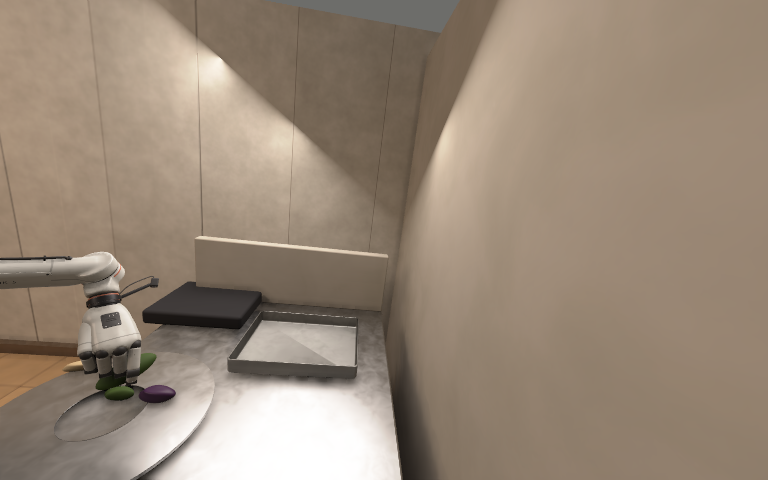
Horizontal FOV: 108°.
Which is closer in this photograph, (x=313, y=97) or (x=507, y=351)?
(x=507, y=351)

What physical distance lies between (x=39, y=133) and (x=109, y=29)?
2.647 feet

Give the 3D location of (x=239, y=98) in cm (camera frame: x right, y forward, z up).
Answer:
(-93.7, 181.2, 91.7)

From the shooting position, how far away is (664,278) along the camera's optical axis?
0.309 meters

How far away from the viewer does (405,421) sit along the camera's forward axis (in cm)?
139.6

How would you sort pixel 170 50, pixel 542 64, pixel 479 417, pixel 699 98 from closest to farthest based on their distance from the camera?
pixel 699 98 → pixel 542 64 → pixel 479 417 → pixel 170 50

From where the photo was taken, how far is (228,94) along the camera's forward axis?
180.2 centimetres

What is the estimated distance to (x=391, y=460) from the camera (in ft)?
2.707

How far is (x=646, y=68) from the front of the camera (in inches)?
13.93

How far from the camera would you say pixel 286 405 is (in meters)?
0.964

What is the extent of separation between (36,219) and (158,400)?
2.051 m

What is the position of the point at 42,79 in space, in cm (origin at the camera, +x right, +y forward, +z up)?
(-208.7, 170.8, 98.1)

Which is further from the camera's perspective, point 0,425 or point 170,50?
point 170,50

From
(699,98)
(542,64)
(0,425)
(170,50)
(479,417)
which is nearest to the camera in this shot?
(699,98)

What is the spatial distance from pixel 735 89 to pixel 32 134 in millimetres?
3025

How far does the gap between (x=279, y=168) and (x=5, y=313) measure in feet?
7.510

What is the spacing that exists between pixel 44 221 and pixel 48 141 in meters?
0.544

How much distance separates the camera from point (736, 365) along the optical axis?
24.5 cm

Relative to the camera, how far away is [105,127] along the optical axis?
1796mm

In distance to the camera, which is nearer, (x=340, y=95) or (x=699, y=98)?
(x=699, y=98)

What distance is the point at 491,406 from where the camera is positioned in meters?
0.629

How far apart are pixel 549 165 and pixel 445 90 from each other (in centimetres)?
95.5

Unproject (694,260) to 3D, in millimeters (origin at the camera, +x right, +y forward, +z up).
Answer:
(315, 283, -21)
